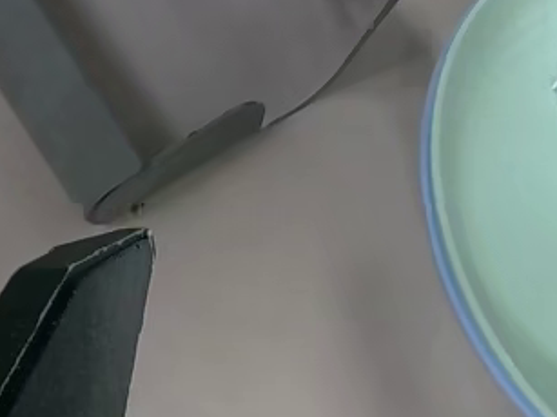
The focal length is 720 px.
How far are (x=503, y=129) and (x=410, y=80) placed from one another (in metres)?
0.033

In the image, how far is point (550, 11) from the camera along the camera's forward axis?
226 mm

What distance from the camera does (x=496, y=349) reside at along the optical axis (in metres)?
0.178

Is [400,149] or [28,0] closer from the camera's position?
[28,0]

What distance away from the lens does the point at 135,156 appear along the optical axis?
0.574 ft

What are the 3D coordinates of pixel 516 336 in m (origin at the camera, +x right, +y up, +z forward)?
(0.066, -0.035, 0.198)

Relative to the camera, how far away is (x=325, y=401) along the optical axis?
192 millimetres

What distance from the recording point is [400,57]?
227 millimetres

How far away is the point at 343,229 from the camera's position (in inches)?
8.15

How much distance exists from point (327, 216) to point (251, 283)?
0.030 metres

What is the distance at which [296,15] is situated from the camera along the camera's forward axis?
0.222m

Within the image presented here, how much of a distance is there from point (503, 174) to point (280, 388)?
9.2cm

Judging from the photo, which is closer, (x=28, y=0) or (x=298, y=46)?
(x=28, y=0)

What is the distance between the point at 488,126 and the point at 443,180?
27 mm

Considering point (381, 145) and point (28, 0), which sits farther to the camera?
point (381, 145)

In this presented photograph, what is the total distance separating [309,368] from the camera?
19.3 centimetres

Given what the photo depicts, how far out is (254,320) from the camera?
19.5 centimetres

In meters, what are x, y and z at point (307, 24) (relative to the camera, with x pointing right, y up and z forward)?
(0.009, 0.058, 0.222)

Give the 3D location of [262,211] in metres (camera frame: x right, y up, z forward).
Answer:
(-0.004, -0.001, 0.205)

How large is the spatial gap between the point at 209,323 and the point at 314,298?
3.0 centimetres
